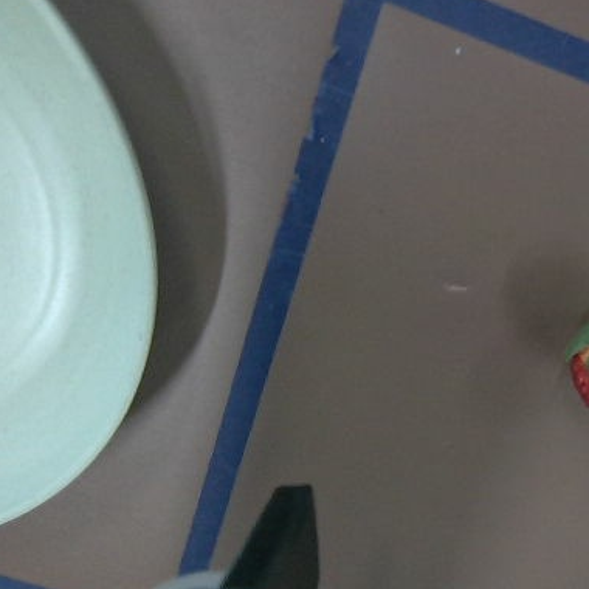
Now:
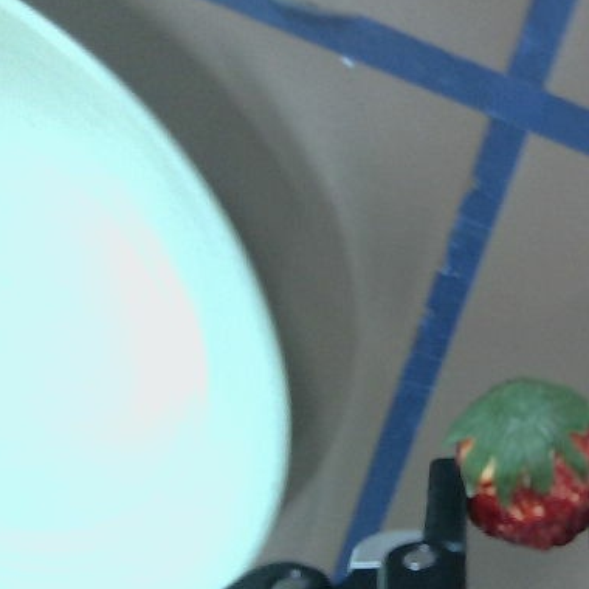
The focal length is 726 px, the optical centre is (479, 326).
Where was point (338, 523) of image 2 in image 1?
[222, 401]
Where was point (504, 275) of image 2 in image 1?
[366, 139]
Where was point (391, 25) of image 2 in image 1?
out of view
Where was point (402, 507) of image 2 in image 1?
[283, 381]
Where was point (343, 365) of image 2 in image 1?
[218, 235]
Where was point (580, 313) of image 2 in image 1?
[439, 176]
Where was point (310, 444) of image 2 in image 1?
[190, 319]
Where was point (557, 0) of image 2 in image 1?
out of view
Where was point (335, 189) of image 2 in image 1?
[202, 56]
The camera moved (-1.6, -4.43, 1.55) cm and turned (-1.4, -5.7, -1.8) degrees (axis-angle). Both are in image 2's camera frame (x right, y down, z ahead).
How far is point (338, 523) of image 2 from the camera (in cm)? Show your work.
Match in image 1: (222, 401)
Lens distortion: small
Without the rotation = (222, 401) rotated by (1.4, 5.7, 1.8) degrees = (299, 374)
Shift in y = 374 - 523 = -149 px
Pixels from centre = 374 - 326 = 48 px
Depth = (focal length × move down - pixels from centre × move ahead) / shift = (726 × (-4.43) - 48 × 1.55) / (-149) = (-3216.18 - 74.4) / (-149) = -3290.58 / (-149) = 22.1 cm
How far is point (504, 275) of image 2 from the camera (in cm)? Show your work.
Match in image 1: (366, 139)
Lens distortion: small
Without the rotation = (366, 139) rotated by (1.4, 5.7, 1.8) degrees = (445, 120)
Shift in y = 120 - 275 = -155 px
Pixels from centre = 120 - 326 = -206 px
Depth = (focal length × move down - pixels from centre × move ahead) / shift = (726 × (-4.43) - (-206) × 1.55) / (-155) = (-3216.18 - (-319.3)) / (-155) = -2896.88 / (-155) = 18.7 cm
